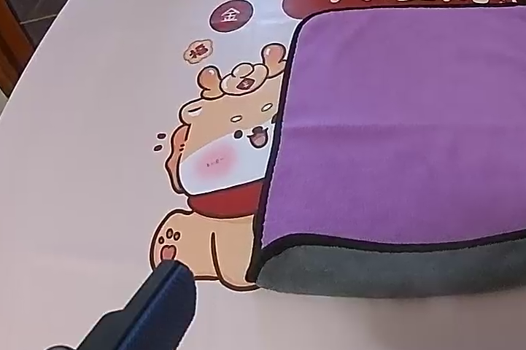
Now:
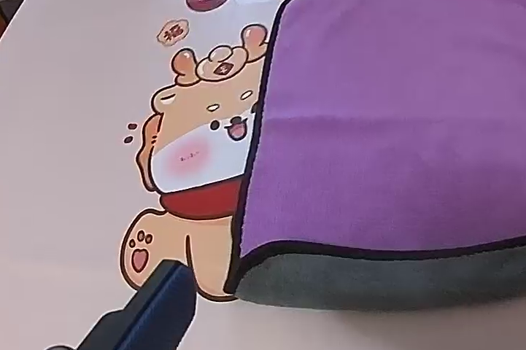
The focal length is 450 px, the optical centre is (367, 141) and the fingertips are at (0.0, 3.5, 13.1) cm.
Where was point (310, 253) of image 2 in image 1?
[325, 245]
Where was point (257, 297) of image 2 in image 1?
[277, 286]
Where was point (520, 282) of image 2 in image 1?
[522, 271]
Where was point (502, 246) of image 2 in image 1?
[504, 238]
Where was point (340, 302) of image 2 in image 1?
[355, 291]
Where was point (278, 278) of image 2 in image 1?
[297, 268]
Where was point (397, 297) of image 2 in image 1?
[408, 286]
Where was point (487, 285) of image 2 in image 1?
[492, 274]
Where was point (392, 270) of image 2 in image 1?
[404, 261]
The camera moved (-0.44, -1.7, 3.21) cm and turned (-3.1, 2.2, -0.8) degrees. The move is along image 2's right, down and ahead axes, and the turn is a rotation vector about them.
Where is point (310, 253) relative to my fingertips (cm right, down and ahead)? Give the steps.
In image 1: (325, 245)
Lens distortion: small
Without the rotation = (325, 245) rotated by (3.1, -2.2, 0.8) degrees = (307, 219)
Disparity in y = 219 - 253 = -34 px
Pixels from centre = 219 - 141 = 78 px
Depth = (focal length * move down - pixels from centre * move ahead) / disparity = (450 * (-1.7) - 78 * 3.21) / (-34) = (-765 - 250.38) / (-34) = -1015.38 / (-34) = 29.9 cm
Right of the camera: about -3.9 cm
Down from the camera: about 7.7 cm
Offset = (right, down, depth) - fingertips = (-3.9, 7.7, 29.9) - (0.0, 3.5, 13.1) = (-3.9, 4.2, 16.8) cm
Between the fingers? no
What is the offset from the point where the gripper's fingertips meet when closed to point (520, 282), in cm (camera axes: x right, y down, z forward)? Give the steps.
In image 1: (522, 271)
Lens distortion: significant, but it mostly cancels in the depth
Without the rotation = (522, 271) rotated by (3.1, -2.2, 0.8) degrees = (499, 246)
Disparity in y = 246 - 282 = -36 px
Pixels from centre = 246 - 141 = 105 px
Depth = (focal length * move down - pixels from centre * move ahead) / disparity = (450 * (-1.7) - 105 * 3.21) / (-36) = (-765 - 337.05) / (-36) = -1102.05 / (-36) = 30.6 cm
Right of the camera: about 11.2 cm
Down from the camera: about 10.4 cm
Offset = (right, down, depth) - fingertips = (11.2, 10.4, 30.6) - (0.0, 3.5, 13.1) = (11.2, 6.9, 17.5) cm
Between the fingers? no
